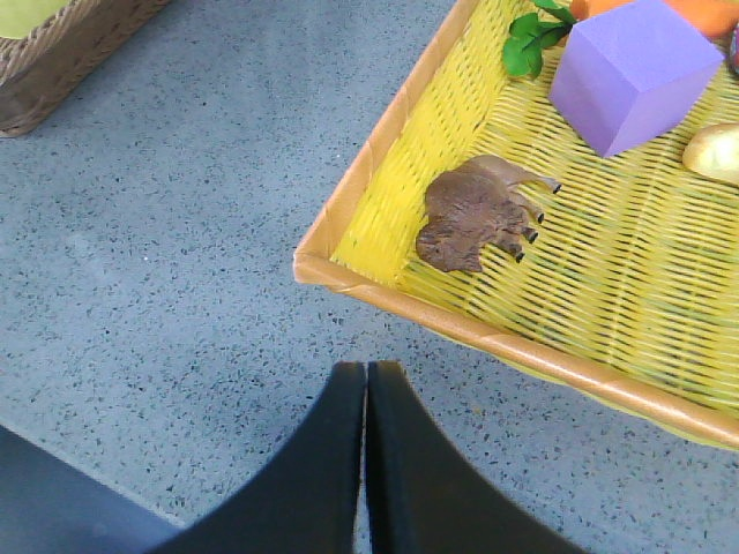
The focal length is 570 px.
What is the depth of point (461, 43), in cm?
31.5
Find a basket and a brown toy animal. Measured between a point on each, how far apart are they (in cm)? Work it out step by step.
Basket: pixel (617, 308), depth: about 28.8 cm
Brown toy animal: pixel (476, 208), depth: about 29.0 cm
Gap across the image: about 8.7 cm
Depth gap = 29.0 - 28.8 = 0.2 cm
Straight-line distance = sqrt(gap across the image^2 + depth gap^2) = sqrt(8.7^2 + 0.2^2) = 8.7 cm
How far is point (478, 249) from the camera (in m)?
0.288
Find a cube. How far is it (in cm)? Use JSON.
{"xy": [637, 66], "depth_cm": 30.8}
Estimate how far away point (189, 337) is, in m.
0.295
